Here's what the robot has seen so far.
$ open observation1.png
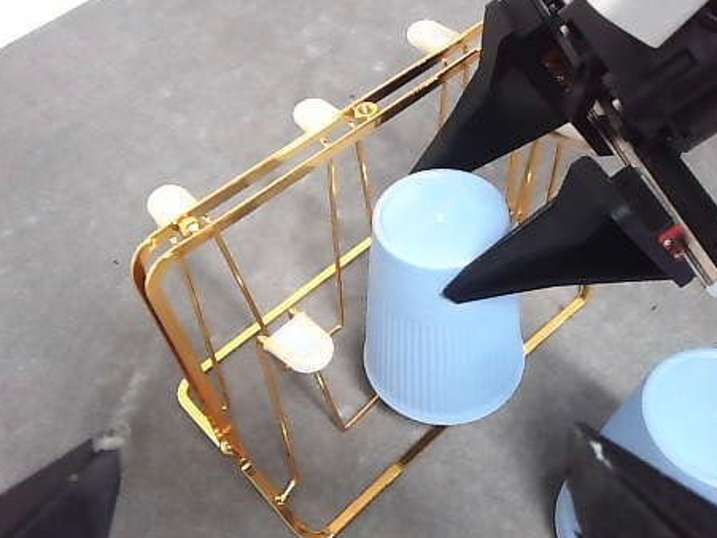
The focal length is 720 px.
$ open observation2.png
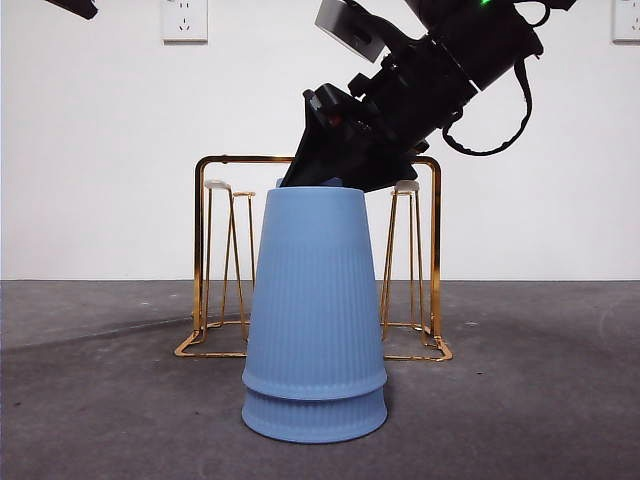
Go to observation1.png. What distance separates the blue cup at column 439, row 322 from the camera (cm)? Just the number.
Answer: 29.9
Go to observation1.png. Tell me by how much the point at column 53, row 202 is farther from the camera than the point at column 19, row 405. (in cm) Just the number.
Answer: 9.8
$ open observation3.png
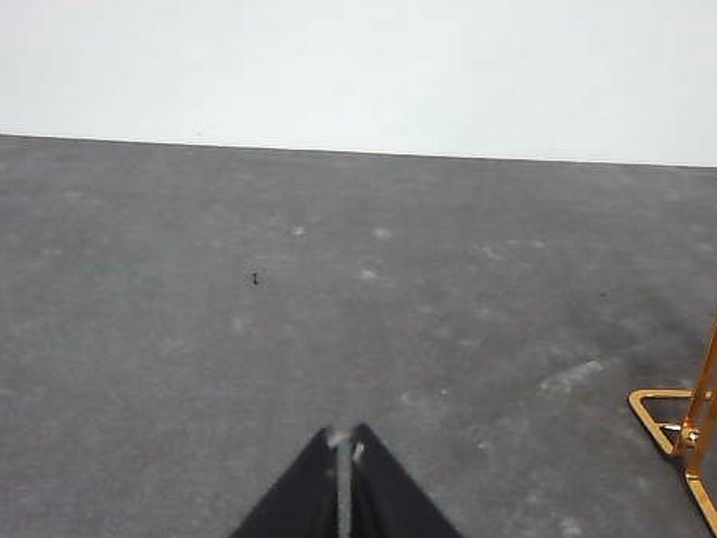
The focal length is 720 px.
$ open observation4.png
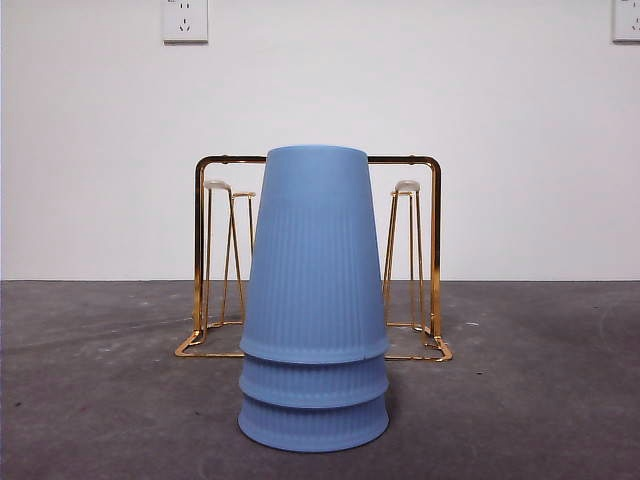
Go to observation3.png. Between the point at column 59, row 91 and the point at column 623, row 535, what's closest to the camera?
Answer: point at column 623, row 535
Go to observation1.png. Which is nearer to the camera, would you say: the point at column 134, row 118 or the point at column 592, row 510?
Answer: point at column 592, row 510
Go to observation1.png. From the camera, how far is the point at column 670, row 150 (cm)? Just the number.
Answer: 24.4
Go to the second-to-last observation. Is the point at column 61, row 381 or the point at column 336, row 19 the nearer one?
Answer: point at column 61, row 381
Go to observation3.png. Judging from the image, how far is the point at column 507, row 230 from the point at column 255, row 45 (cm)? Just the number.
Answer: 29.7
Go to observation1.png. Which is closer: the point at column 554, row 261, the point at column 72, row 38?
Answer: point at column 554, row 261
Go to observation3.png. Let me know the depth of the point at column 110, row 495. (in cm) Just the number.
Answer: 29.9
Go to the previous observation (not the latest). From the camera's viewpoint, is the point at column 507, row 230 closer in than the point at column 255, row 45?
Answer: yep
